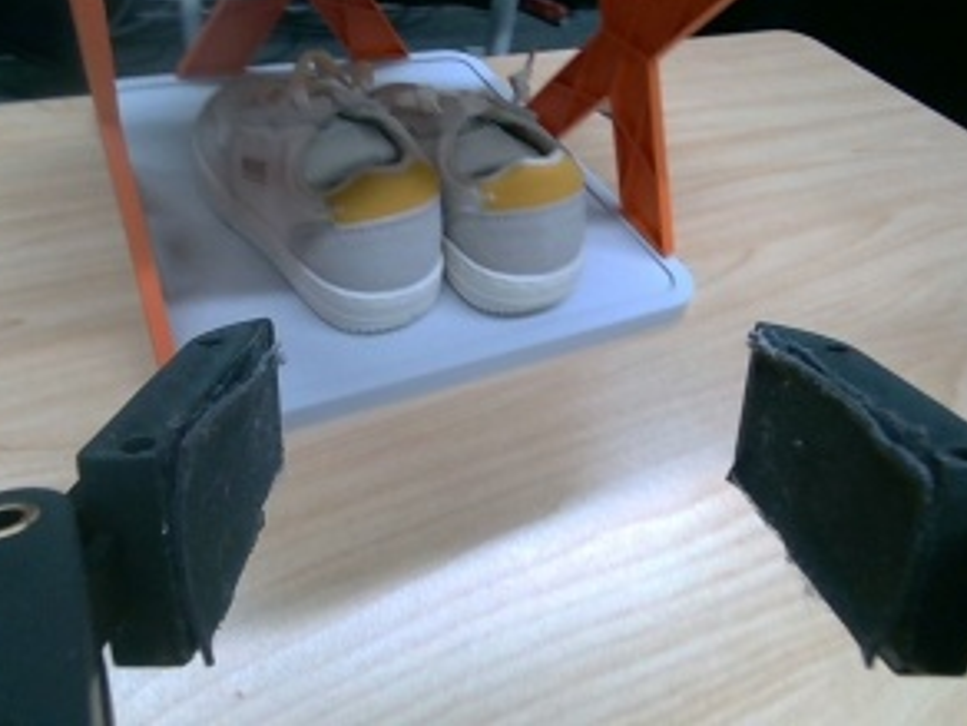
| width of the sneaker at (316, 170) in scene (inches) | 3.0 |
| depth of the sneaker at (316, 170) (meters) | 0.290 |
